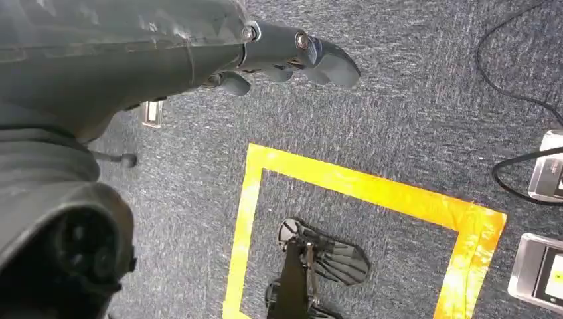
Could you estimate how far the spot at x=369, y=149 is from the camera? Give it in cm. Round it. 59
Could you estimate how far the spot at x=227, y=170 is from the camera? Give it in cm. Round it. 80
Could you estimate how far the spot at x=176, y=236 is from the camera? Give it in cm. Round it. 95
Could you estimate how far the yellow tape square at x=372, y=193 is from the camera? Give it in cm. Round it. 59
Could you estimate how far the spot at x=471, y=63 is from the camera? Give it in cm. Round it. 49
Could you estimate how far the spot at x=302, y=299 is from the camera? Give it in cm. Round it. 43
distance from camera to the spot at x=123, y=142? Give it in cm. Round it. 107
